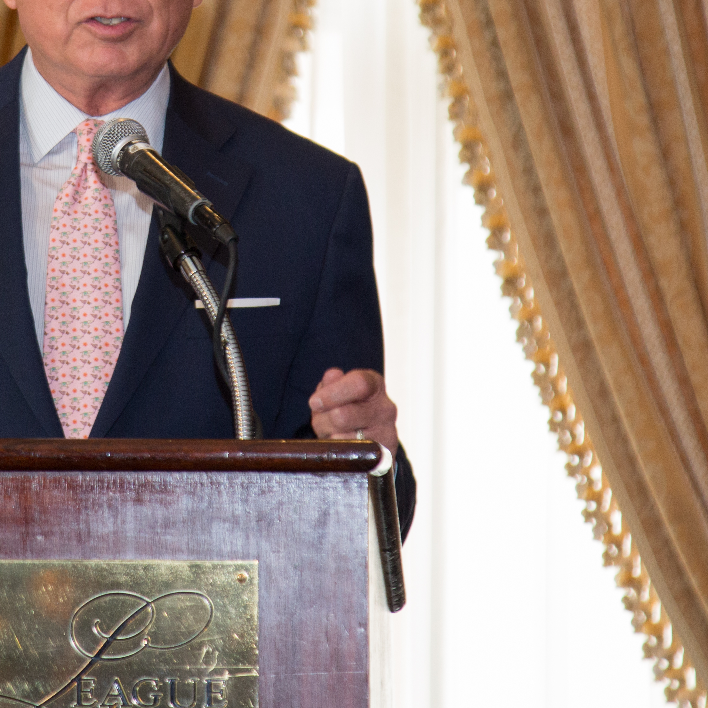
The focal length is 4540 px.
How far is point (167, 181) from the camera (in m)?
2.94
